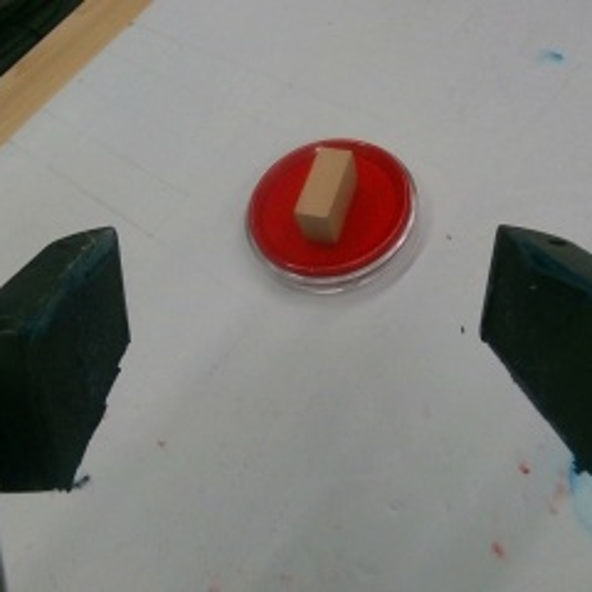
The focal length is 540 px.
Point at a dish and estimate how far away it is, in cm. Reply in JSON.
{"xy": [381, 220], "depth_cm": 23.9}
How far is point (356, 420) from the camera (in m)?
0.215
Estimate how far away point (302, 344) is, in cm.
23.6
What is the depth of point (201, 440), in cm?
22.8
